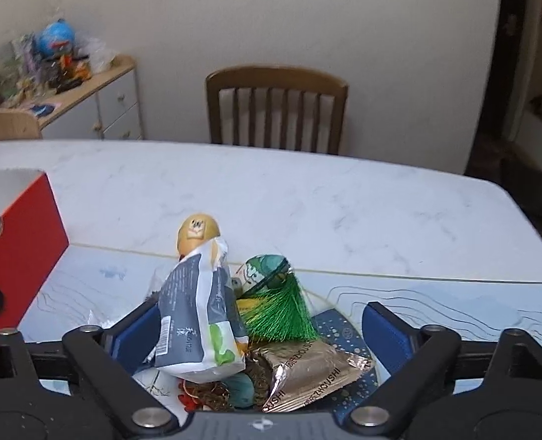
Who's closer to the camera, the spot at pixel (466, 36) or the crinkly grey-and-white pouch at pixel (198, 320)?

the crinkly grey-and-white pouch at pixel (198, 320)

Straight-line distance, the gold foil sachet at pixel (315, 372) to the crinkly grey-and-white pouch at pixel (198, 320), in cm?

9.9 centimeters

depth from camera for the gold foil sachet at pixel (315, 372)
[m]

0.270 meters

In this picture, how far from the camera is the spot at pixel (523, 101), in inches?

93.3 inches

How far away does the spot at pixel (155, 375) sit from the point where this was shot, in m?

0.299 meters

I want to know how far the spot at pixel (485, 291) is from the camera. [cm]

39.0 centimeters

